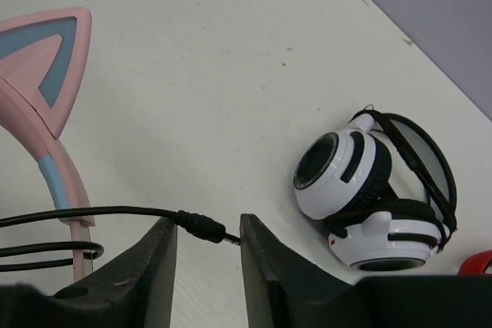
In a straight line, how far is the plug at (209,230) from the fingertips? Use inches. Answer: Roughly 0.3 in
